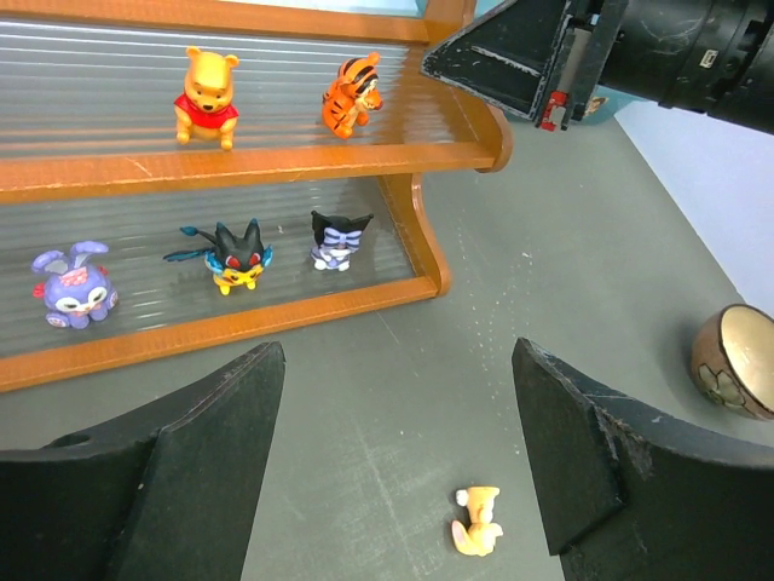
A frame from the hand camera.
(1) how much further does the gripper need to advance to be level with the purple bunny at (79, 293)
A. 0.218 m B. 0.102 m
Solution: B
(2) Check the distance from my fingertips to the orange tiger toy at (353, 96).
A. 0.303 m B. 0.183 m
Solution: B
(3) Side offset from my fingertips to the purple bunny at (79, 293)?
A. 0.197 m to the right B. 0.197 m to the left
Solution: B
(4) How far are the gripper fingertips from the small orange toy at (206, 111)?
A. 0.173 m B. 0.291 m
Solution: A
